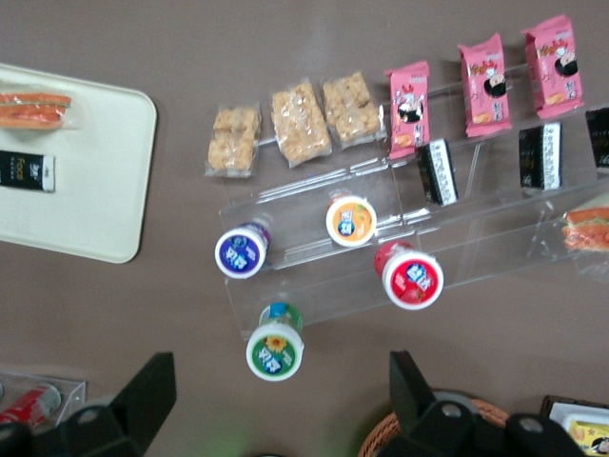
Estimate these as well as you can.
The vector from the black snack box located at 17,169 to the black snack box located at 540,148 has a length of seventy-one centimetres.
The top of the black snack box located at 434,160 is fourteen centimetres above the work surface.
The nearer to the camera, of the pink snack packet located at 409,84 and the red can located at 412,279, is the red can.
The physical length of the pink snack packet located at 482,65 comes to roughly twelve centimetres.
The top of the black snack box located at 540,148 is fourteen centimetres above the work surface.
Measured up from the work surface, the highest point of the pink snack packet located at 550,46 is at seven centimetres.
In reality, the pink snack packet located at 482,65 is five centimetres wide.
